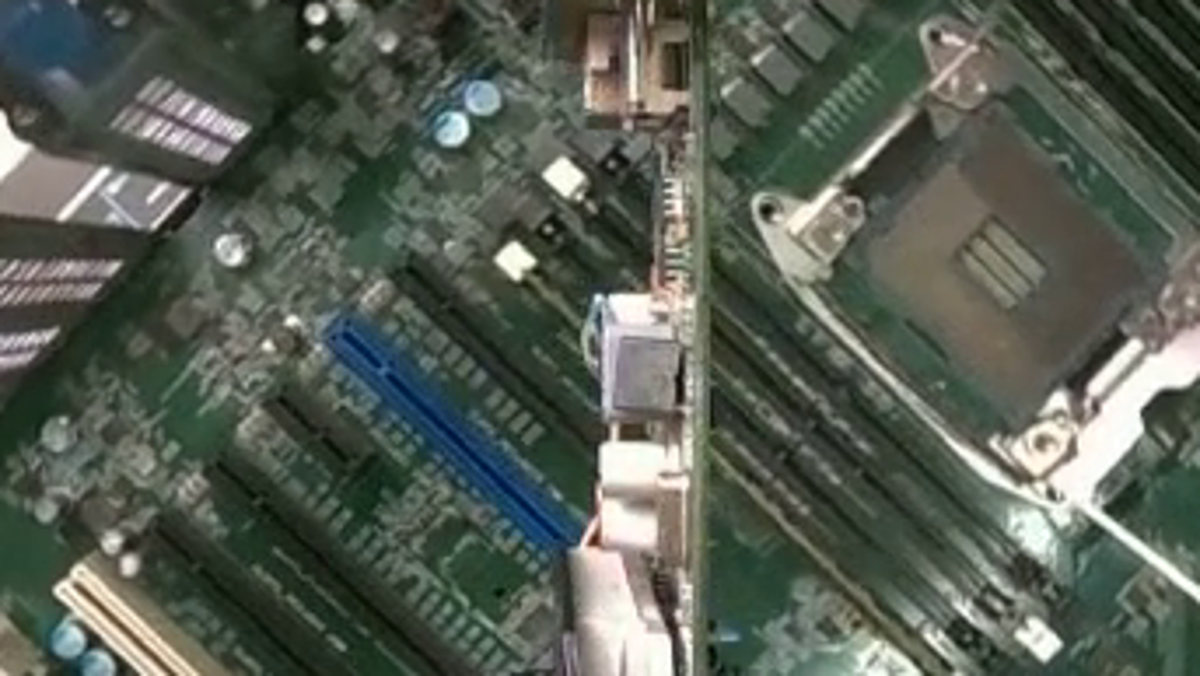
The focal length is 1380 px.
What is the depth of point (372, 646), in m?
0.318
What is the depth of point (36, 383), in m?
0.316
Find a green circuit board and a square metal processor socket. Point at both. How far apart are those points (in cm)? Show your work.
Green circuit board: pixel (208, 425), depth ≈ 31.7 cm
Square metal processor socket: pixel (991, 253), depth ≈ 31.8 cm
Offset across the image ≈ 18.5 cm
Depth offset = 31.8 - 31.7 = 0.1 cm
Distance = √(offset across the image² + depth offset²) = √(18.5² + 0.1²) = 18.5 cm
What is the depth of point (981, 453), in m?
0.318
